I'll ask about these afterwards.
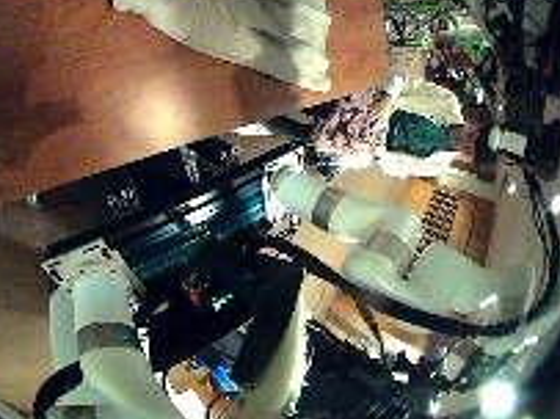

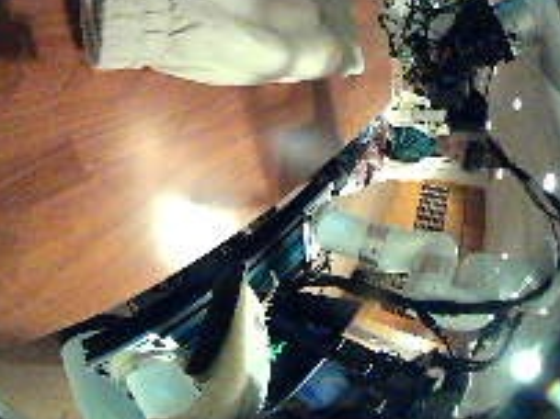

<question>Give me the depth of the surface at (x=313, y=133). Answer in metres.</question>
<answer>0.296</answer>
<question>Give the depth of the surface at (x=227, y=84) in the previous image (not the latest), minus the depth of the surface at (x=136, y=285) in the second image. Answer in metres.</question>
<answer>0.093</answer>
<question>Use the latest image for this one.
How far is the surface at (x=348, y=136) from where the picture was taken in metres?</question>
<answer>0.409</answer>
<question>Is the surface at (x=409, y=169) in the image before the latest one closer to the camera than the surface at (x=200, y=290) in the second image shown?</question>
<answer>no</answer>
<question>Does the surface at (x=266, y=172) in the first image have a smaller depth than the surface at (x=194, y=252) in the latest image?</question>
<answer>no</answer>
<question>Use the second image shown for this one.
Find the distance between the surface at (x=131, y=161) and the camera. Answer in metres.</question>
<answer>0.122</answer>
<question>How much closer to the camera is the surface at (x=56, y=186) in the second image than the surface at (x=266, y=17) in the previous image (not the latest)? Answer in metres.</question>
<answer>0.136</answer>
